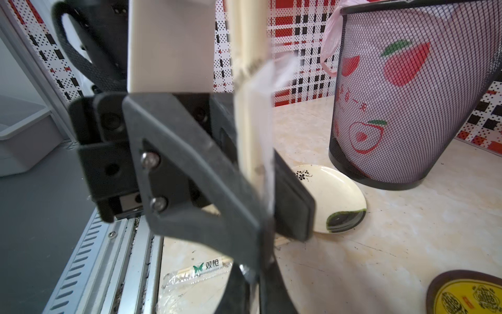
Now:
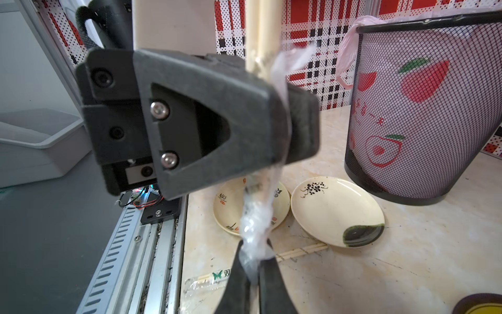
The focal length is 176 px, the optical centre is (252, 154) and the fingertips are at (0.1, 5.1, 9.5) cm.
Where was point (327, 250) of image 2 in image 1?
[311, 237]
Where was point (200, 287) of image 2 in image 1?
[180, 281]
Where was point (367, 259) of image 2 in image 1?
[349, 243]
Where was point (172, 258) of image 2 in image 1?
[151, 253]
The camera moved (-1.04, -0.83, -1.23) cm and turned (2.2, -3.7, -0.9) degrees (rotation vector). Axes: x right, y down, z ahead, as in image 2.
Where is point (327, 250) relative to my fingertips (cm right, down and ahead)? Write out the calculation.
Same point in image 1: (311, 237)
Lens distortion: small
Without the rotation = (311, 237) rotated by (-2.2, 3.7, 0.9) degrees = (324, 249)
Disparity in x = 324 - 327 = -3 px, too small to triangulate
Depth: about 27.1 cm
Right of the camera: about 11.6 cm
Down from the camera: about 13.8 cm
Offset = (right, down, depth) - fingertips = (11.6, 13.8, 27.1) - (0.1, 5.1, 9.5) = (11.5, 8.7, 17.6) cm
Between the fingers? no
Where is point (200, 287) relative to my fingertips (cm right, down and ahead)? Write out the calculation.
Same point in image 1: (180, 281)
Lens distortion: small
Without the rotation = (180, 281) rotated by (-2.2, 3.7, 0.9) degrees = (189, 287)
Disparity in x = 189 - 200 = -11 px
Pixels from centre = 189 - 252 = -63 px
Depth = (focal length * move right - pixels from centre * move ahead) / disparity = (176 * (-1.04) - (-63) * (-1.23)) / (-11) = (-183.04 - 77.49) / (-11) = -260.53 / (-11) = 23.7 cm
Right of the camera: about -7.0 cm
Down from the camera: about 16.8 cm
Offset = (right, down, depth) - fingertips = (-7.0, 16.8, 23.7) - (0.1, 5.1, 9.5) = (-7.1, 11.7, 14.2) cm
Between the fingers? no
